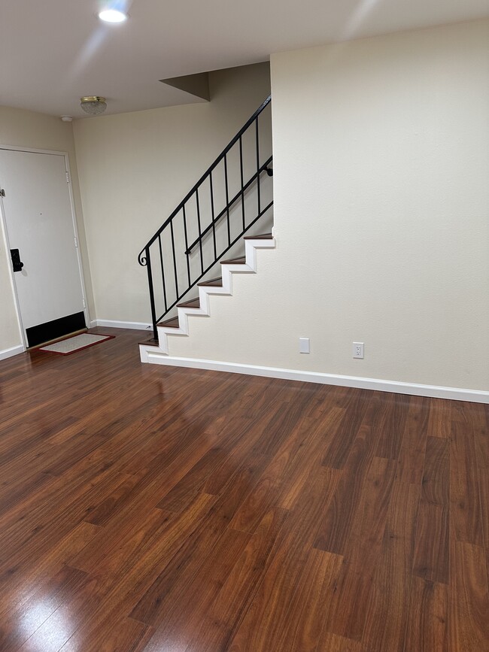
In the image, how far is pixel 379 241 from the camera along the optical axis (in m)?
3.27

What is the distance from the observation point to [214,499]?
229cm

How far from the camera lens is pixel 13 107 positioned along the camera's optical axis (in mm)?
4594

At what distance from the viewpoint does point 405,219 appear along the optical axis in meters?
3.17

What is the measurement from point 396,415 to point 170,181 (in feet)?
11.5

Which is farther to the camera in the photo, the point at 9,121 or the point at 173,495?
the point at 9,121

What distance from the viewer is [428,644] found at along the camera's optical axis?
1481mm

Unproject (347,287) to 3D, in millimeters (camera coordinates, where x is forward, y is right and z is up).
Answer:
(3441, 786, 294)

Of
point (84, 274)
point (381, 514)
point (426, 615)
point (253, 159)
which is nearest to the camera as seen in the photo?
point (426, 615)

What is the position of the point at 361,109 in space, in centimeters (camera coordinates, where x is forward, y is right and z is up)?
(314, 82, 151)

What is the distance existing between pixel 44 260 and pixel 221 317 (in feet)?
8.13

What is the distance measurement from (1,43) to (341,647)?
3619 mm

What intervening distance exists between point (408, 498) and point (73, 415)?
2.38 meters

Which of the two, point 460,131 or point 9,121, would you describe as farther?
point 9,121

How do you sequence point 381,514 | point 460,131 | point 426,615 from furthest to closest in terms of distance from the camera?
point 460,131 → point 381,514 → point 426,615

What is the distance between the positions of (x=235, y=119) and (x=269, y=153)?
0.52 meters

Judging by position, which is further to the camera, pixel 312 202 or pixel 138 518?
pixel 312 202

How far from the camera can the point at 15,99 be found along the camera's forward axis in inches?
167

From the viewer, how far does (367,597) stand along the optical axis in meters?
1.68

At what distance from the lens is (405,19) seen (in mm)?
2703

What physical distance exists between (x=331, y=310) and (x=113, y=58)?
2425mm

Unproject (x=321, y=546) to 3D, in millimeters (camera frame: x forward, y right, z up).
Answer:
(1937, 332, -949)

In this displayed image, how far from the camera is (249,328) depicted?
3.87 metres
